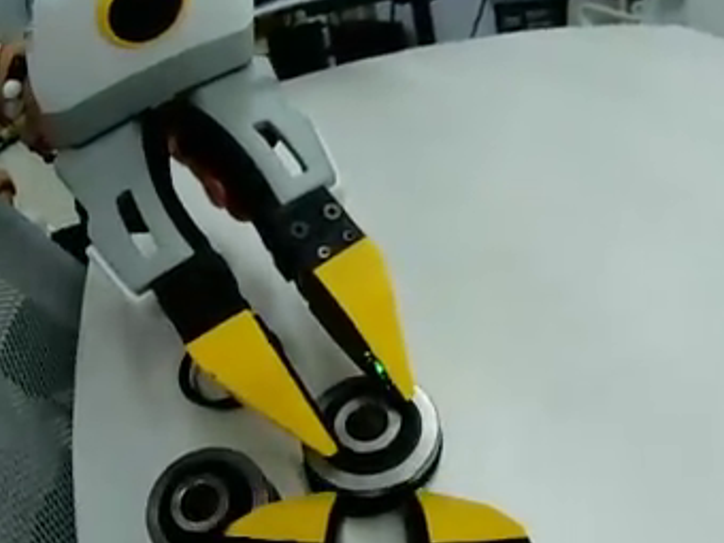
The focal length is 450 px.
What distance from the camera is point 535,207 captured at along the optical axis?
23.6 cm

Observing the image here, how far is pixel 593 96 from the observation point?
366 mm

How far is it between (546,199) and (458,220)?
0.056m

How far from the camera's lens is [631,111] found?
332 millimetres

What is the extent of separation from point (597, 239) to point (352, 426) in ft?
0.519

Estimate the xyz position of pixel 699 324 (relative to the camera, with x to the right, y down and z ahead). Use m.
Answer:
(0.144, 0.023, 0.153)

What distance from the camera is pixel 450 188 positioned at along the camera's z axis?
0.866ft

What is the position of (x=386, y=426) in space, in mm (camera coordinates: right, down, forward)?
(7, 46, 127)

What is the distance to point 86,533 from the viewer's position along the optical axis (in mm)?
124

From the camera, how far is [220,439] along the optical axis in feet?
0.506

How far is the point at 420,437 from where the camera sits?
0.123 metres

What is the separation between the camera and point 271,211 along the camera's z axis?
0.444ft

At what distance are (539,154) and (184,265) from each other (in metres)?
0.248

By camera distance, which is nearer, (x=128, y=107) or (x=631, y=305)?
(x=128, y=107)

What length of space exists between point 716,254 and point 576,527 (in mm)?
166

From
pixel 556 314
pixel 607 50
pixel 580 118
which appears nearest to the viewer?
pixel 556 314

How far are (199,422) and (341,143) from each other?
24.3cm

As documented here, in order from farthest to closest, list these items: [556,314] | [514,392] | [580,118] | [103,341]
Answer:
[580,118] → [103,341] → [556,314] → [514,392]

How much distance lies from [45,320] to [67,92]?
0.606 feet

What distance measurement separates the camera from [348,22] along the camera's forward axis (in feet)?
7.877

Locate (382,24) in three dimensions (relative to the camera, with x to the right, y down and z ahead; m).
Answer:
(0.101, -1.339, 2.187)

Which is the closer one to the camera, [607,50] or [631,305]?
[631,305]

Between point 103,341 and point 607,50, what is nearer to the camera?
point 103,341
